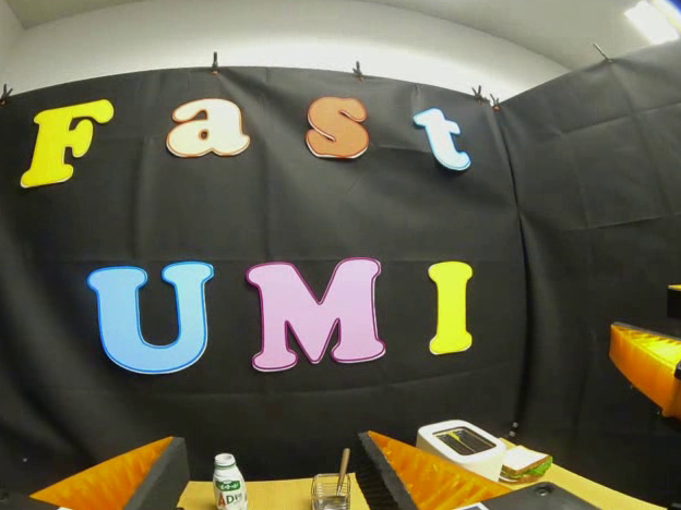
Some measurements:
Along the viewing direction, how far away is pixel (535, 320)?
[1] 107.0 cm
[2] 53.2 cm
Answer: 1
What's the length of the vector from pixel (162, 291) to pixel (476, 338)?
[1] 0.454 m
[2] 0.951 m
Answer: 2
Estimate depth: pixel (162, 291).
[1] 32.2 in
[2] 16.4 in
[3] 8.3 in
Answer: 1
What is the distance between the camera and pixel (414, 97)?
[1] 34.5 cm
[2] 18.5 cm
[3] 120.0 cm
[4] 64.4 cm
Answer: 3
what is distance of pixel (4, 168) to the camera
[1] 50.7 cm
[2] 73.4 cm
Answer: 2
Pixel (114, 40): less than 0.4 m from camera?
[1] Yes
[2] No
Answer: 2
